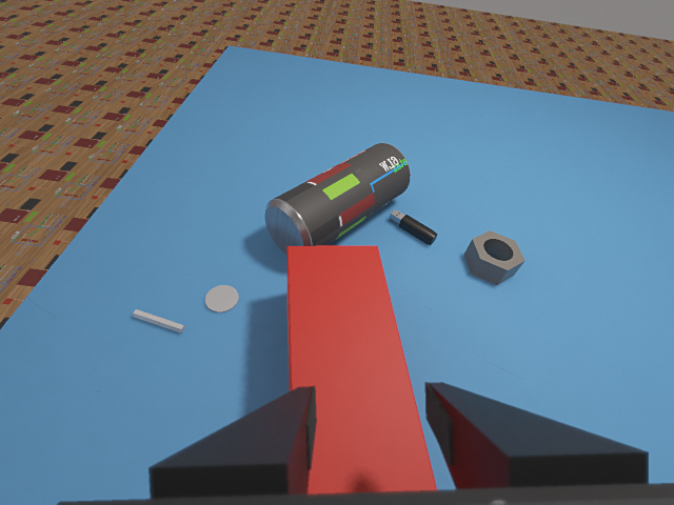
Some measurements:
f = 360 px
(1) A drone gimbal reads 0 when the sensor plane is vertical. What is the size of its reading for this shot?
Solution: 48 degrees
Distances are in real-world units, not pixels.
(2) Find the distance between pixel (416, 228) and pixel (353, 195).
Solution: 2.8 inches
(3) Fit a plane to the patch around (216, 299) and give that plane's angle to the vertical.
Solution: 90 degrees
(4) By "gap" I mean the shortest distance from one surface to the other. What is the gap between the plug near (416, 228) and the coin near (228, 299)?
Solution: 6.0 inches
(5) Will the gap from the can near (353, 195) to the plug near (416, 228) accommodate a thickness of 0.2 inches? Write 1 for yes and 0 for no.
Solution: 1
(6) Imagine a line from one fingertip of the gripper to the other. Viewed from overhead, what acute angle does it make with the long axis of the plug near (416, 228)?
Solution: 42 degrees
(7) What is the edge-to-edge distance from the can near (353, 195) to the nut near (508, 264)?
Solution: 3.0 inches
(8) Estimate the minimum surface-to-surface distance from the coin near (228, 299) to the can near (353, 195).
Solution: 1.9 inches
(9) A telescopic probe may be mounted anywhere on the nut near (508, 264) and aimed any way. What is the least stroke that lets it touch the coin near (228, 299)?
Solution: 7.5 inches
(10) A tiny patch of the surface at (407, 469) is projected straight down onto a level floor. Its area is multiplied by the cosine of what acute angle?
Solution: 0 degrees
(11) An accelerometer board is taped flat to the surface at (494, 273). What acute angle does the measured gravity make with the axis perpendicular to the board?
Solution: 90 degrees
